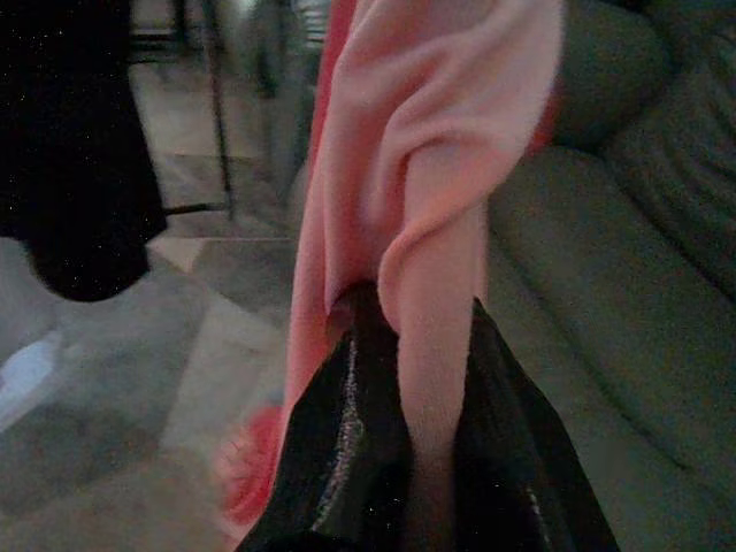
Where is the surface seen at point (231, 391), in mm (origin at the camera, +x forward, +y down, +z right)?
(775, 204, -226)

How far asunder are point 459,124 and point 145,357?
84.3cm

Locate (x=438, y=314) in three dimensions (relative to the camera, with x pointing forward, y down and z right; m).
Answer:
(0.061, 0.006, 0.009)

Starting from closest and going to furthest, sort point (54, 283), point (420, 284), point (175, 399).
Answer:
point (420, 284) → point (54, 283) → point (175, 399)

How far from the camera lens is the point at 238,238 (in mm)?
974

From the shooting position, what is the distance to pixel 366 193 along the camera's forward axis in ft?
0.255

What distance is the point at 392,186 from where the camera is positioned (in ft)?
0.236

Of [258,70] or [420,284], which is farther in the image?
[258,70]

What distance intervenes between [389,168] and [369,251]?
0.058ft

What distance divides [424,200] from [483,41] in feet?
0.079

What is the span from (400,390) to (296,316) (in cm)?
5.4

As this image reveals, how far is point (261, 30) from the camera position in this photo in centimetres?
84.2

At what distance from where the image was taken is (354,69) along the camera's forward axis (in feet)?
0.234

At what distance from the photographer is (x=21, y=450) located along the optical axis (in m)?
0.675

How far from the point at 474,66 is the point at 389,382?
4.5cm

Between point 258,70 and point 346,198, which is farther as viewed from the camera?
point 258,70

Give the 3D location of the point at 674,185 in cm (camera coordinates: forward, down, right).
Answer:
(57.6, -10.5, 38.6)

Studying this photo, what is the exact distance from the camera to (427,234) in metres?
0.061

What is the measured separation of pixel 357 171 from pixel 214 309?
2.755ft

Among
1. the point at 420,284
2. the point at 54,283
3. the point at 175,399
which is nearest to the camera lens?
the point at 420,284

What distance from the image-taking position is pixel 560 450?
0.194ft

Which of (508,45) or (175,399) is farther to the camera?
(175,399)

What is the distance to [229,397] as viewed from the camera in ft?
2.522
